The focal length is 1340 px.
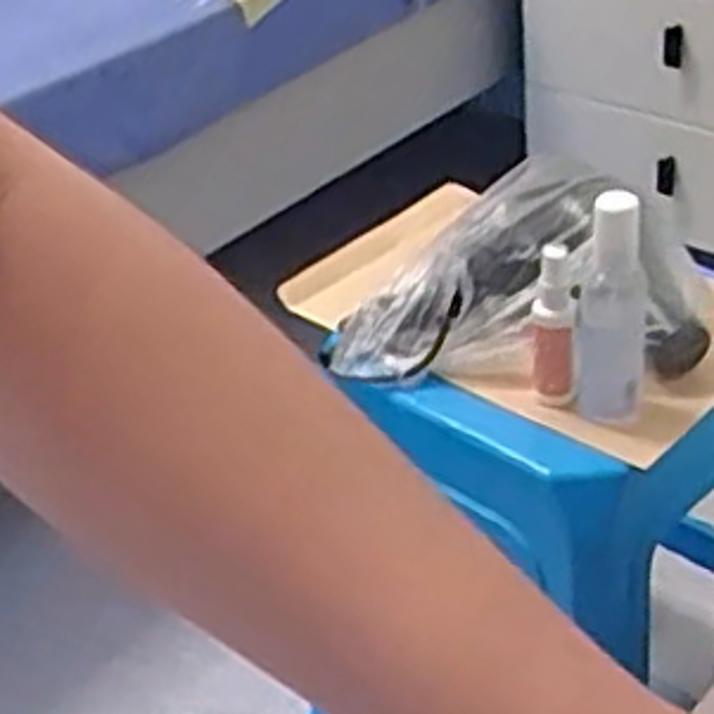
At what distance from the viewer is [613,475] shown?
2.901 ft

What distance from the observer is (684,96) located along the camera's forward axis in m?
1.630

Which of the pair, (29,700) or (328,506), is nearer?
(328,506)

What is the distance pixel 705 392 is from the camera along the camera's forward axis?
937mm

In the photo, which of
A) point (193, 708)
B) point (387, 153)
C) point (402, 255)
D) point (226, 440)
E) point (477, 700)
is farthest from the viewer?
point (387, 153)

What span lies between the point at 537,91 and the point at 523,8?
113 mm

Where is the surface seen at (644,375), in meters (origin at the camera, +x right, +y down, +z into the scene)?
(0.192, 0.012, 0.886)

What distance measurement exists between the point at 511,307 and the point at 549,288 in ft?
0.130

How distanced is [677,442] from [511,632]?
64.7 cm

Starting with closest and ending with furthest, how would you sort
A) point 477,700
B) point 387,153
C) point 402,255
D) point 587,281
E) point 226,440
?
point 477,700, point 226,440, point 587,281, point 402,255, point 387,153

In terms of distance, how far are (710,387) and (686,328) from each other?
0.172 ft

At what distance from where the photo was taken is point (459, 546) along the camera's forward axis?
269 millimetres

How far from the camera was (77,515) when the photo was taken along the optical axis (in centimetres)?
29.8

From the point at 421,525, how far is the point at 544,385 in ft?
2.236

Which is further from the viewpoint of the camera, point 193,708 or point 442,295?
point 193,708

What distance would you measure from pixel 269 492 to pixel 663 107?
4.831 feet

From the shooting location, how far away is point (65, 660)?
1.544m

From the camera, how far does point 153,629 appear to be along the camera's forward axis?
1555mm

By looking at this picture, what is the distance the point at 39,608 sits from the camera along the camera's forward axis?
1.592 metres

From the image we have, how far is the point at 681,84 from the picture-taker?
1.609 m

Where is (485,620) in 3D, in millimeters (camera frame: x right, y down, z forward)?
(25, 52, 263)

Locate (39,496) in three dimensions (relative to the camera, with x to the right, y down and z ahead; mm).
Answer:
(-69, 31, 300)

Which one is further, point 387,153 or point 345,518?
point 387,153
